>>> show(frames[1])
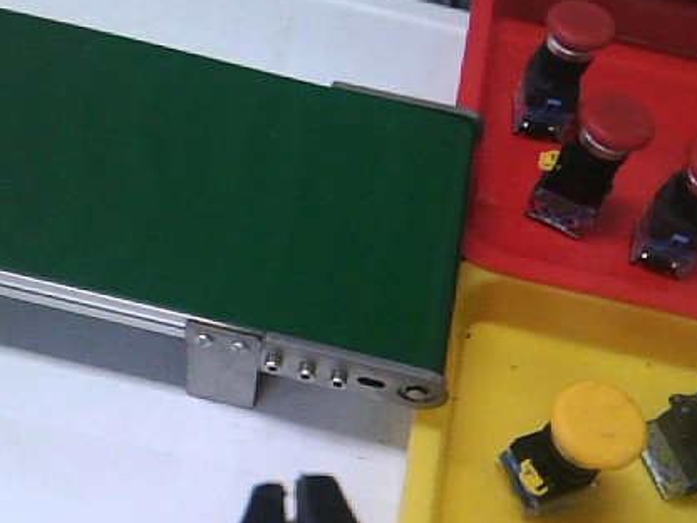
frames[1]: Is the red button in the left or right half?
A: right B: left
A
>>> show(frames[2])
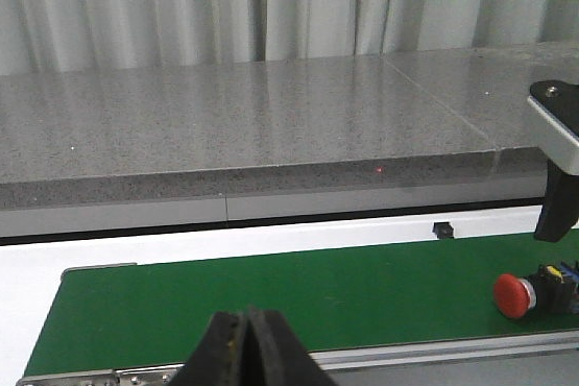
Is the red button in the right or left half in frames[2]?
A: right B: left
A
